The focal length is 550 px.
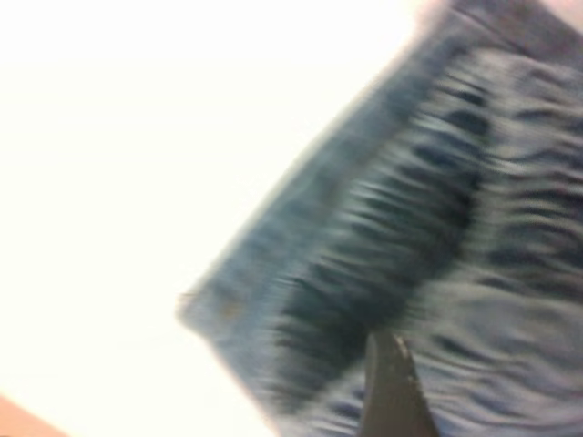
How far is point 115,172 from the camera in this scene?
23.4 cm

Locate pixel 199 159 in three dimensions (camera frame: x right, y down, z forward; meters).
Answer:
(-0.035, -0.026, 0.223)

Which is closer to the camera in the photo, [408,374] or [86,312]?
[408,374]

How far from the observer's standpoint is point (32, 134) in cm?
23.6

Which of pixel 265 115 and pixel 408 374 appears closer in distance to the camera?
pixel 408 374

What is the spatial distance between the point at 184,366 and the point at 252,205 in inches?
3.59

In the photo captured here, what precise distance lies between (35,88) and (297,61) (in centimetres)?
11.0

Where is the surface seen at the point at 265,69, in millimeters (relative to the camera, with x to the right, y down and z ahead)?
(-8, -57, 205)

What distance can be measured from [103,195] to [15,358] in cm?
11.0

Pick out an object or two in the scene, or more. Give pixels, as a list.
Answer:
- waistband (428,228)

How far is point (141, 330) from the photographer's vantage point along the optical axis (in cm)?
26.0

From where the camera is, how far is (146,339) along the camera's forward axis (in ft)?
0.861

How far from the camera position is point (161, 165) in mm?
228

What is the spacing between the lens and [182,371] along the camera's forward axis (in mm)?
265

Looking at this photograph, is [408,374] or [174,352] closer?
[408,374]

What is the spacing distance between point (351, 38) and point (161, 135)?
8.4 centimetres

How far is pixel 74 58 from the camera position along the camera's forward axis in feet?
0.721

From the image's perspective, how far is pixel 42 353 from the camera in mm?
280
